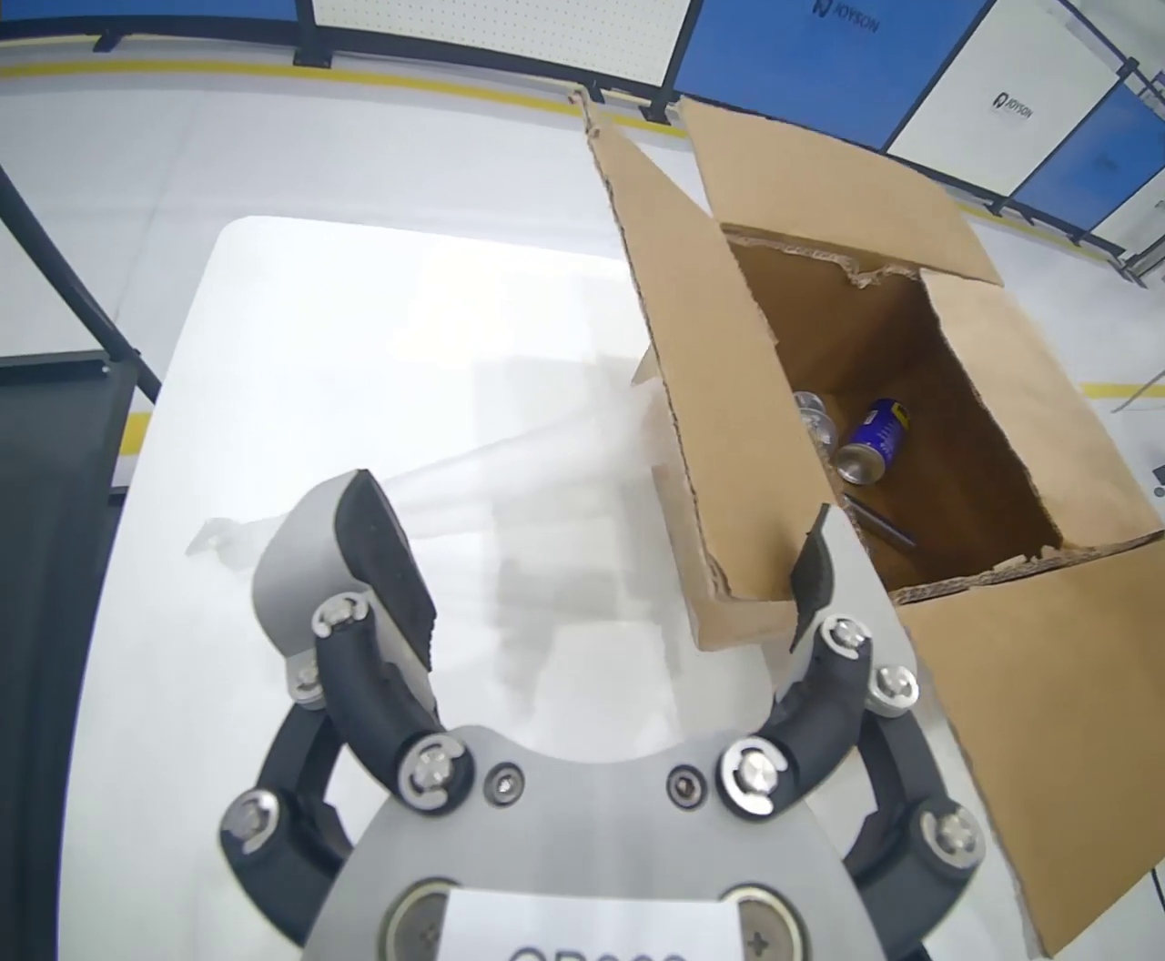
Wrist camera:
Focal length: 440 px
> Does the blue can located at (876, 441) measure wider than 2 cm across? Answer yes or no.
yes
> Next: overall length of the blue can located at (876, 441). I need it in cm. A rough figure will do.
Looks like 9 cm.
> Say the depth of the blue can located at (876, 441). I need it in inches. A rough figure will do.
I'd estimate 15 in.
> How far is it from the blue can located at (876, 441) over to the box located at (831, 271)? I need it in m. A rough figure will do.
About 0.16 m, straight-line.
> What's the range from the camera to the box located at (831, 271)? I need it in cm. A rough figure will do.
Approximately 31 cm.
